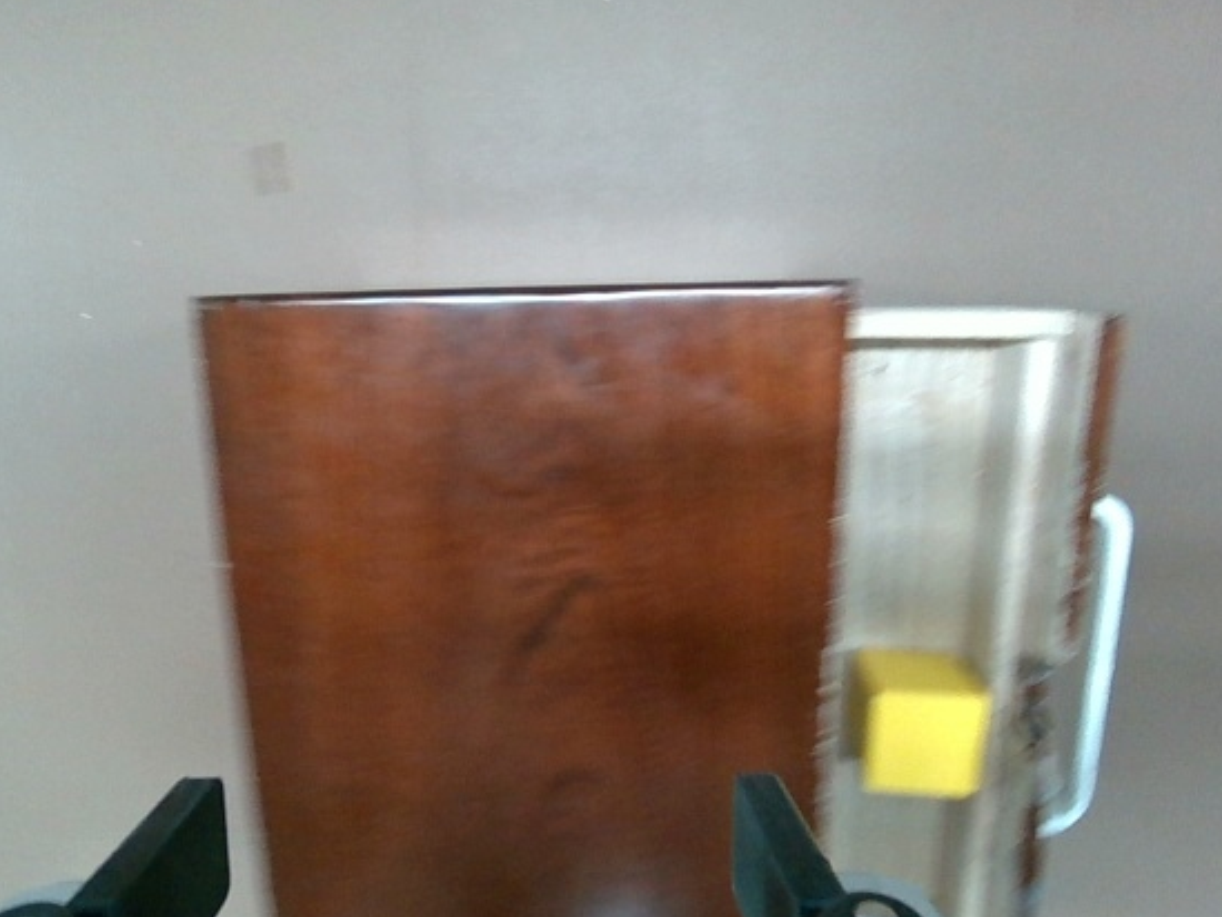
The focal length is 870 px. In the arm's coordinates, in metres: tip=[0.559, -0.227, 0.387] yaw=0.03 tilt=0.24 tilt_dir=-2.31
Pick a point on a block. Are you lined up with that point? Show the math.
Block: pixel (918, 699)
Where the gripper would land: (587, 519)
Offset right in the image ≈ 0.147 m
Offset up in the image ≈ -0.099 m
Image right, in the arm's axes = (cos(yaw), sin(yaw)) = (cos(0.03), sin(0.03)) = (1.000, 0.030)
Image up, in the arm's axes = (-sin(yaw), cos(yaw)) = (-0.030, 1.000)
Move = offset right × image right + offset up × image up = 0.147 × (1.000, 0.030) + (-0.099) × (-0.030, 1.000) = (0.150, -0.095) m
New position = tip + move = (0.559, -0.227) + (0.150, -0.095) = (0.709, -0.322) m
Distance to move = √(0.150² + (-0.095)²) = 0.178 m
Lined up (within 0.02 m)? 0.178 ≥ 0.02, so no
